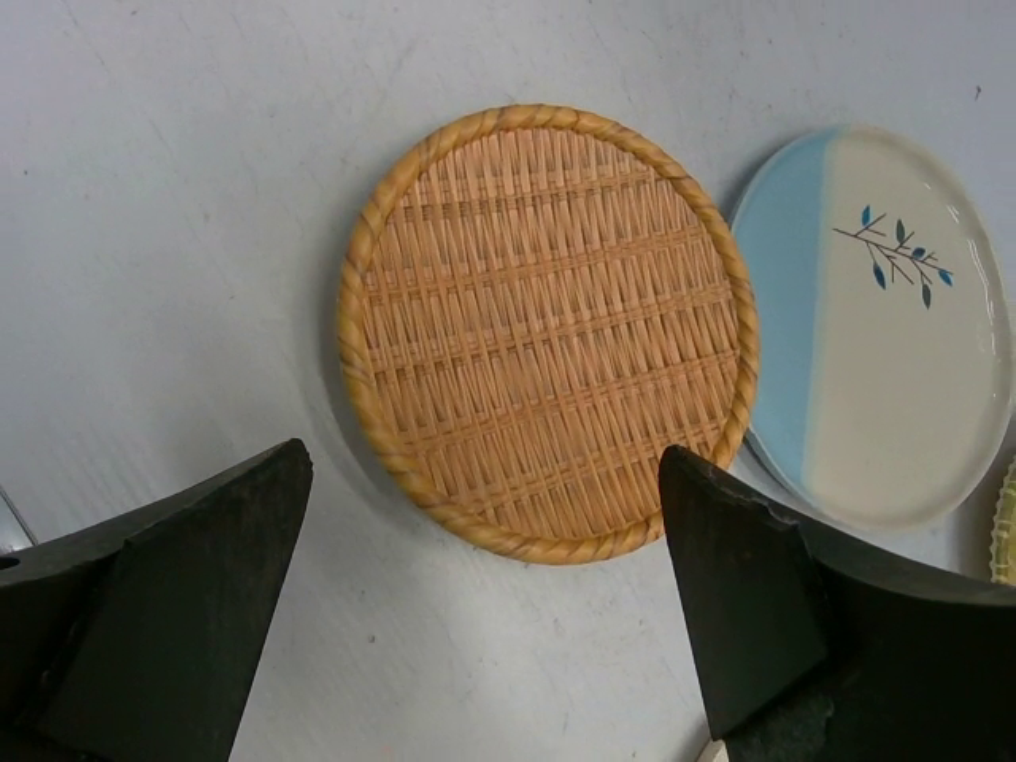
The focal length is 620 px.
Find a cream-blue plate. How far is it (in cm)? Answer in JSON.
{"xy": [889, 334], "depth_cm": 32.5}
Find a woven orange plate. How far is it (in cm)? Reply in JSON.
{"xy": [548, 318], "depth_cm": 24.9}
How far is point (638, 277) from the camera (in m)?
0.262
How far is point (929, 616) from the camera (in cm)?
5.4
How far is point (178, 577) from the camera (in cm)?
9.1
